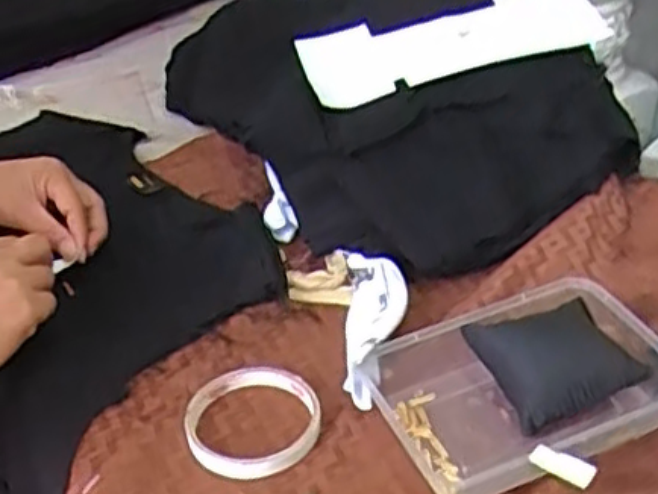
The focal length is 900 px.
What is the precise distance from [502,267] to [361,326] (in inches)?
4.39

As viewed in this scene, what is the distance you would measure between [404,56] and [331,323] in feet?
0.76

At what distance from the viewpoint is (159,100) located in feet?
3.25

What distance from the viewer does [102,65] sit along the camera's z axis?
106.0 centimetres

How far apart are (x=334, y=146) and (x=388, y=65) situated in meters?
0.08

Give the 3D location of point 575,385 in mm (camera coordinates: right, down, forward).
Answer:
(146, 82, 539)

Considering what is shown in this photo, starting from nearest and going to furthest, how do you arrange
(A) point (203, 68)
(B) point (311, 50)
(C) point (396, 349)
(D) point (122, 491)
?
(D) point (122, 491) → (C) point (396, 349) → (B) point (311, 50) → (A) point (203, 68)

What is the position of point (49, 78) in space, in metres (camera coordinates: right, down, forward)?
(-0.320, -0.193, 1.019)

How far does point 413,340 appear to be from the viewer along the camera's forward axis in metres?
0.59

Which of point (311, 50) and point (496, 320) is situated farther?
point (311, 50)

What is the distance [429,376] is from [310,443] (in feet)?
0.32

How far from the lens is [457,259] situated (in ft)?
2.20

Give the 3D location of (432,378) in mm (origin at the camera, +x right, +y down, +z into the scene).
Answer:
(68, 86, 593)

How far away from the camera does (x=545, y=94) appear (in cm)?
72.1

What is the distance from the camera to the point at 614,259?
2.197 feet

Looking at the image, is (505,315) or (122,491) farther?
(505,315)

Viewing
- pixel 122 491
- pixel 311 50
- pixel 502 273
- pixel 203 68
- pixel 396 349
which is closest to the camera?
pixel 122 491

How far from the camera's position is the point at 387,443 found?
1.798 feet

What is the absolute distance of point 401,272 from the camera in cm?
65.8

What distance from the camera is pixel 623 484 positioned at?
1.752ft

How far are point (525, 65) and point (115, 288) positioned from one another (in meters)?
0.37

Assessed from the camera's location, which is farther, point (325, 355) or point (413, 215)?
point (413, 215)

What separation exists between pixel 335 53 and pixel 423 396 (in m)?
0.29
